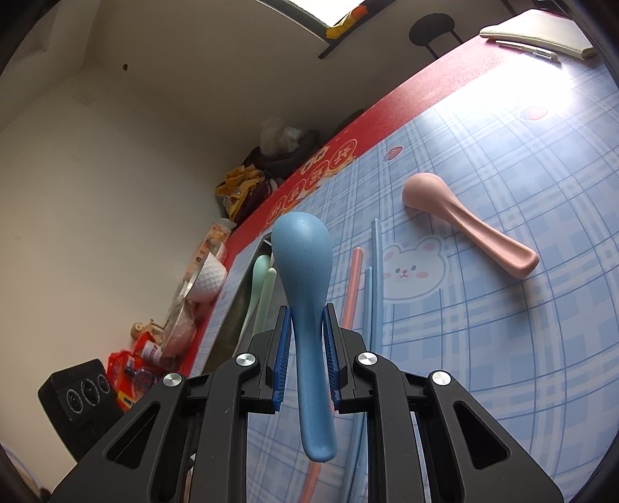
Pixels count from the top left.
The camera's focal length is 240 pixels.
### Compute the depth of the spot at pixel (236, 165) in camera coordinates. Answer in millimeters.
1299 millimeters.

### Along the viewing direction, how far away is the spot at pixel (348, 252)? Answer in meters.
0.231 meters.

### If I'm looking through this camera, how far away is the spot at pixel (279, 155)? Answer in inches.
43.1 inches.

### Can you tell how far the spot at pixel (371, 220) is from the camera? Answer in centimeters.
22.7 centimeters.

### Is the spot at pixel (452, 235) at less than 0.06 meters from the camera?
No.

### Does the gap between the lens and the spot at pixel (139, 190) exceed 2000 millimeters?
No.

